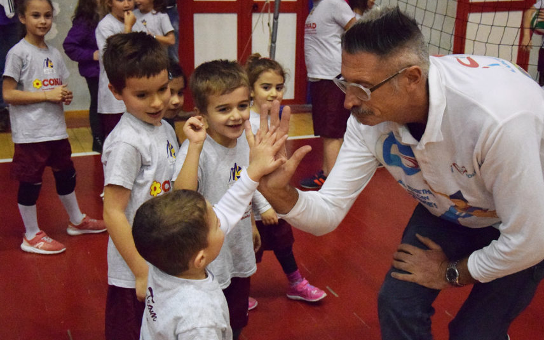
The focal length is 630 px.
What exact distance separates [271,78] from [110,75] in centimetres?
105

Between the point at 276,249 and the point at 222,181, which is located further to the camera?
the point at 276,249

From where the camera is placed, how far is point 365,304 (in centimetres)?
307

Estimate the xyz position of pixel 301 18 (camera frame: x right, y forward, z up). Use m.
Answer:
(0.32, 6.81, 1.64)

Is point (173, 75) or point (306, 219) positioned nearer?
point (306, 219)

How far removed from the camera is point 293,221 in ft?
6.75

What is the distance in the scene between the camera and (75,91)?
6.19 m

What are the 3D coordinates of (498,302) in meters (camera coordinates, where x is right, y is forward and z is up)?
(0.74, 2.06, -0.44)

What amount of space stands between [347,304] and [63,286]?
1.42 metres

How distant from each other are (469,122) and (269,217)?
3.76 feet

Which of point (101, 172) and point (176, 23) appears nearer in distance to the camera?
point (101, 172)

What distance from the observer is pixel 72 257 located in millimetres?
3515

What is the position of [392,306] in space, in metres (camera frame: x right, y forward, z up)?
(0.39, 2.04, -0.44)

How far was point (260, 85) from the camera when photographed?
311cm

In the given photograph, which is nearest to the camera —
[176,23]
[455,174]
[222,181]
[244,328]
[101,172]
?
[455,174]

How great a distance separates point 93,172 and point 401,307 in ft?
10.8

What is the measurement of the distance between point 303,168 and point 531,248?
326 centimetres

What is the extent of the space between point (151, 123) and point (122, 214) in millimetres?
346

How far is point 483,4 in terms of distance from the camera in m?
7.73

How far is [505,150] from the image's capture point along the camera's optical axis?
168 cm

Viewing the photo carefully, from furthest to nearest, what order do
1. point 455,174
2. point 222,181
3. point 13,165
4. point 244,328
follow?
point 13,165 > point 244,328 > point 222,181 > point 455,174

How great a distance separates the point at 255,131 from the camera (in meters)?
2.86

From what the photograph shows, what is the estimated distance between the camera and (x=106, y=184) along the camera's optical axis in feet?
6.79
